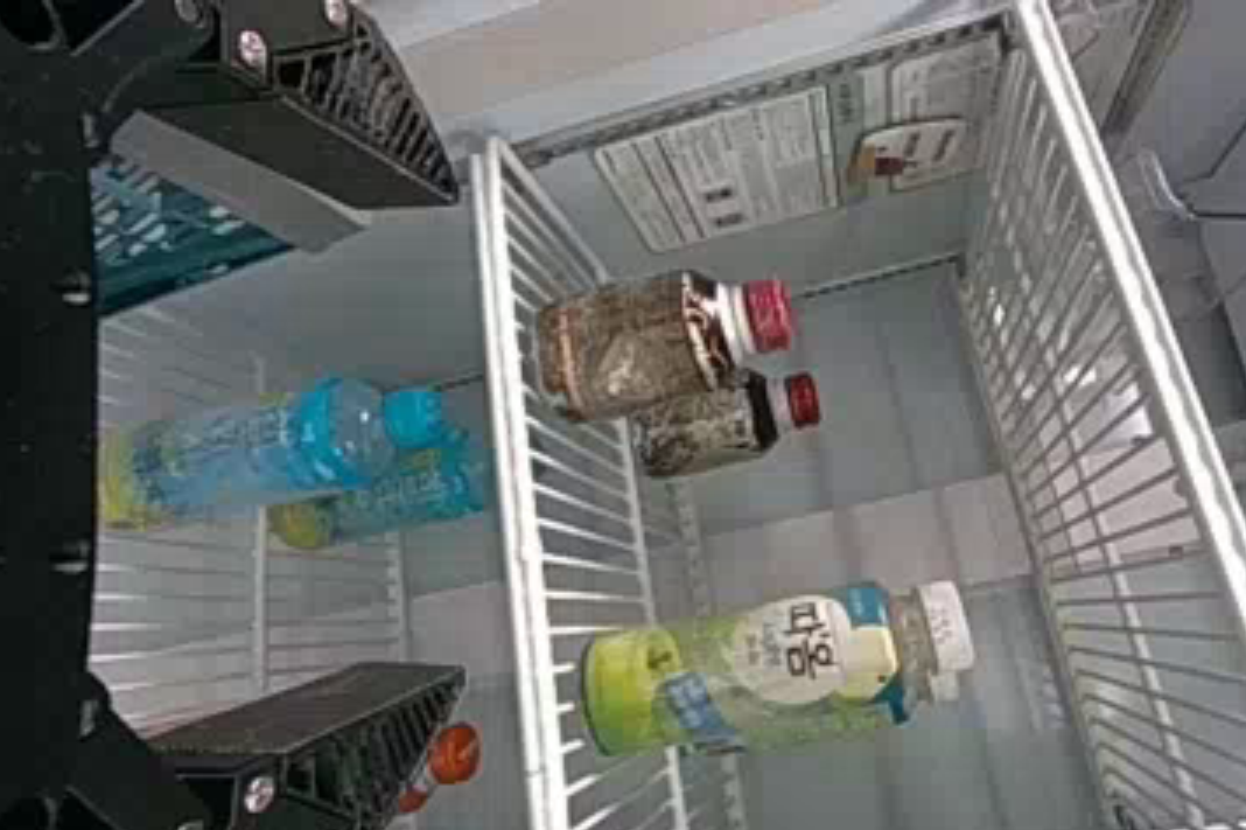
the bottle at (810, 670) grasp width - 3 inches.
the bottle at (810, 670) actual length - 7 inches.
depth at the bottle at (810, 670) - 13 inches.
